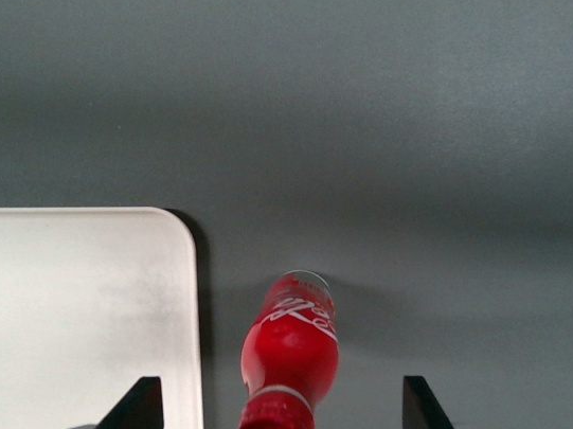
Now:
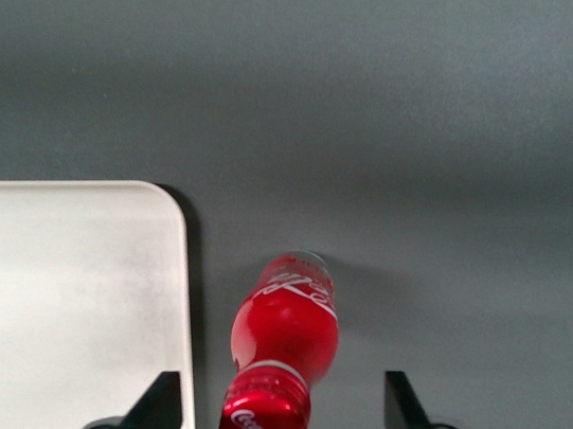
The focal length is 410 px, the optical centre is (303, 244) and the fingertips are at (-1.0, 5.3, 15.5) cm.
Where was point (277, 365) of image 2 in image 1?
[284, 390]
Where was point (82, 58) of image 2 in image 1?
[98, 91]
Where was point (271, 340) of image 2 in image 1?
[278, 366]
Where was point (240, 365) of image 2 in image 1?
[251, 389]
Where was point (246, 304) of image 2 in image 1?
[254, 328]
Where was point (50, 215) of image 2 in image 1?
[67, 238]
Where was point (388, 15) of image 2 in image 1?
[383, 52]
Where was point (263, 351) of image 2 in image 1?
[271, 376]
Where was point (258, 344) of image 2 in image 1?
[267, 370]
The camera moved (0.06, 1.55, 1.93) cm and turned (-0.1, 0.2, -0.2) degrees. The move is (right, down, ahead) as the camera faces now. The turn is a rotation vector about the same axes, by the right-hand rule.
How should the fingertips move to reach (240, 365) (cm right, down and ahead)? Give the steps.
Same point in image 1: (251, 389)
Lens distortion: small
Corrected for the turn = (251, 389) rotated by (0.1, -0.2, 0.2) degrees = (249, 388)
Disparity in y = 388 − 365 = 23 px
Pixels from centre = 388 − 244 = 144 px
Depth = (focal length × move down − pixels from centre × move ahead) ÷ disparity = (410 × 1.55 − 144 × 1.93) ÷ 23 = (635.5 − 277.92) ÷ 23 = 357.58 ÷ 23 = 15.5 cm
Right of the camera = (x − centre x) × depth ÷ focal length = (240 − 303) × 15.5 ÷ 410 = -2.4 cm
Down from the camera = (y − centre y) × depth ÷ focal length = (365 − 244) × 15.5 ÷ 410 = 4.6 cm
From the fingertips = (right, down, depth) − fingertips = (-2.4, 4.6, 15.5) − (-1.0, 5.3, 15.5) = (-1.4, -0.7, 0.0) cm
Would closing now pinch that exact spot? yes
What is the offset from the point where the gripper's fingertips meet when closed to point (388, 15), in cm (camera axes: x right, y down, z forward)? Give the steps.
Same point in image 1: (383, 52)
Lens distortion: small
Corrected for the turn = (383, 52) rotated by (0.1, -0.2, 0.2) degrees = (382, 52)
Disparity in y = 52 − 15 = 37 px
Pixels from centre = 52 − 244 = -192 px
Depth = (focal length × move down − pixels from centre × move ahead) ÷ disparity = (410 × 1.55 − (-192) × 1.93) ÷ 37 = (635.5 − (-370.56)) ÷ 37 = 1006.06 ÷ 37 = 27.2 cm
Right of the camera ≈ 5.7 cm
Down from the camera ≈ -15.3 cm
From the fingertips = (right, down, depth) − fingertips = (5.7, -15.3, 27.2) − (-1.0, 5.3, 15.5) = (6.7, -20.6, 11.7) cm
Would closing now pinch that exact spot? no
